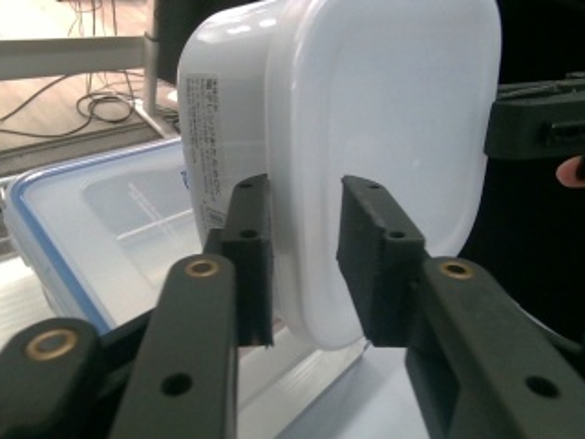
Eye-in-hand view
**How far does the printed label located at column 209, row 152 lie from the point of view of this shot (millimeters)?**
About 154 mm.

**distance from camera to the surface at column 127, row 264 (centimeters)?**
The depth is 17.0 cm.

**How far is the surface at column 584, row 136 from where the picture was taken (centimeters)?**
16.4 cm.

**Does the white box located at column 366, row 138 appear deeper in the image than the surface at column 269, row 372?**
Nope.

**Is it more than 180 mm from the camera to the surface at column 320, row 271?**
Nope.

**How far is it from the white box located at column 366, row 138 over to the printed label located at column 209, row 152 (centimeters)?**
Roughly 6.0 cm.

